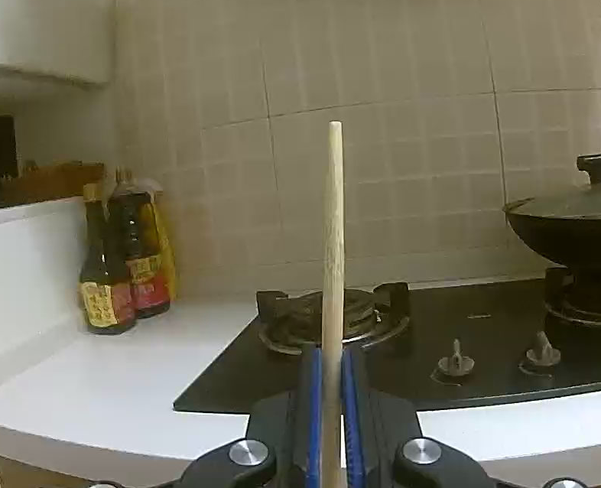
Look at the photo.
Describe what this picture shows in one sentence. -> A gripper with blue pads holds a thin, upright stick in front of a black gas stove, with a dark lidded pan on the right and bottles standing on the counter to the left.
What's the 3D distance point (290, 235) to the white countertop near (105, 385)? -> About 493 millimetres.
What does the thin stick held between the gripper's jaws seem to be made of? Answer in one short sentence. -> It seems to be made of pale wood or bamboo.
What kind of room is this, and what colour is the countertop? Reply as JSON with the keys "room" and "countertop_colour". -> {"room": "kitchen", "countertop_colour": "white"}
